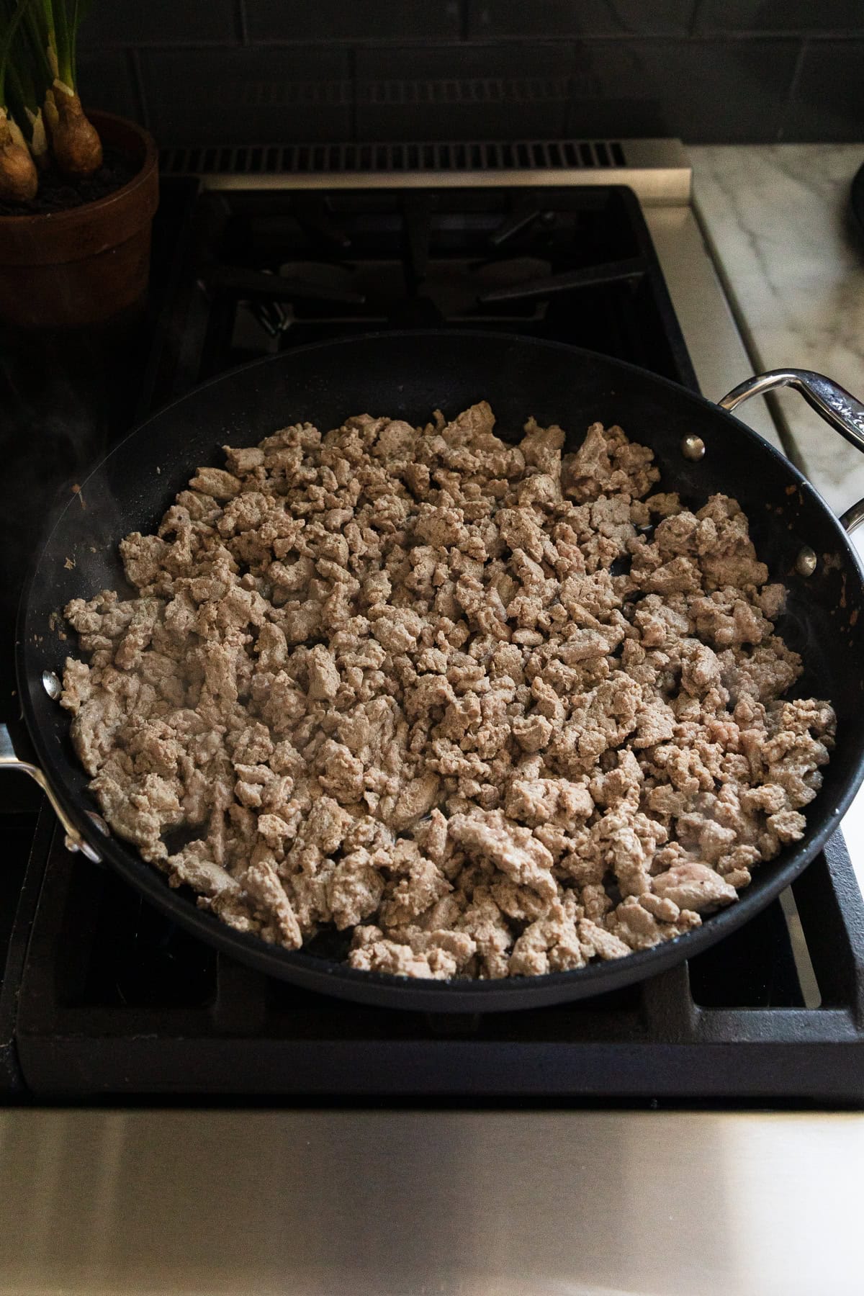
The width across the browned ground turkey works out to 28.0cm.
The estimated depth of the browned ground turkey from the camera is 51.0cm.
